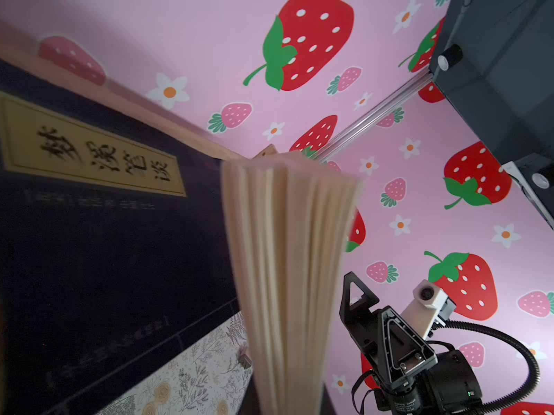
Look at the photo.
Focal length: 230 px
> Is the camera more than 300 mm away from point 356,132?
yes
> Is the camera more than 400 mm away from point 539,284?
yes
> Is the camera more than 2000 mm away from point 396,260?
no
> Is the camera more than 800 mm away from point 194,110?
no
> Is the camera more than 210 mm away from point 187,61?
yes
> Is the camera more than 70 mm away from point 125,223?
yes
